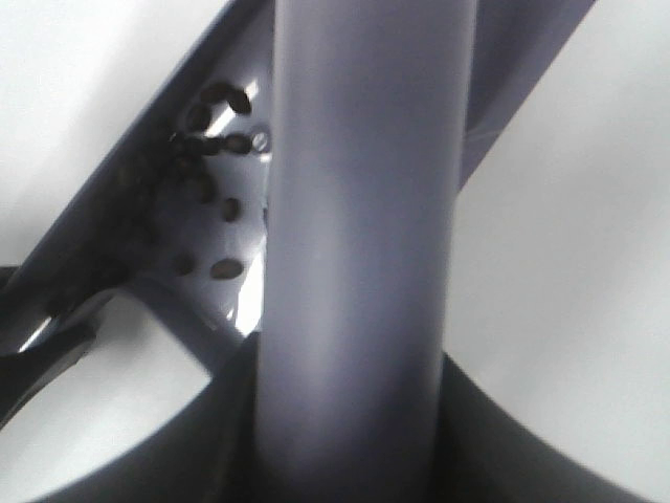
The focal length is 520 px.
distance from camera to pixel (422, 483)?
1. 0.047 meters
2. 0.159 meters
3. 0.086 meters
3.
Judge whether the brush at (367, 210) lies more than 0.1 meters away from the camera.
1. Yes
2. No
2.
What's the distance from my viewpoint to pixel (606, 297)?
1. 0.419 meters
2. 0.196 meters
2.
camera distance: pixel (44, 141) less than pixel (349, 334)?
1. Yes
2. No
2.
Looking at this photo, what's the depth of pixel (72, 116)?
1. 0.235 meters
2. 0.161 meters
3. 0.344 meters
1.
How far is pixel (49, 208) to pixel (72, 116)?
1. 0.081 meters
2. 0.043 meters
2.
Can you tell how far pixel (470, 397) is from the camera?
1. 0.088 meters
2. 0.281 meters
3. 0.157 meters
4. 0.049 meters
1.
